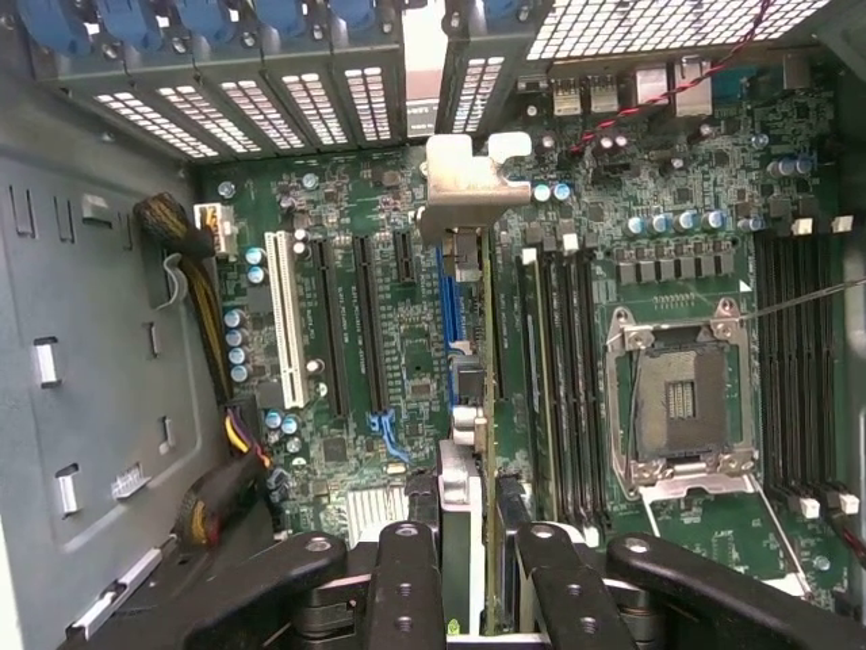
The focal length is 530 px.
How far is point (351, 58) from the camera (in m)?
0.162
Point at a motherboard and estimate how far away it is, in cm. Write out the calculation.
Position in the image: (654, 412)
Opposite edges: (228, 337), (839, 337)
Span in the image = 839 - 228 = 611 px
Actual span: about 31.6 cm
Distance from the camera = focal length * actual span / span in the image = 530 * 31.6 / 611 = 27.4 cm
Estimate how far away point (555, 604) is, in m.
0.080
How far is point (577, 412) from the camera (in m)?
0.275
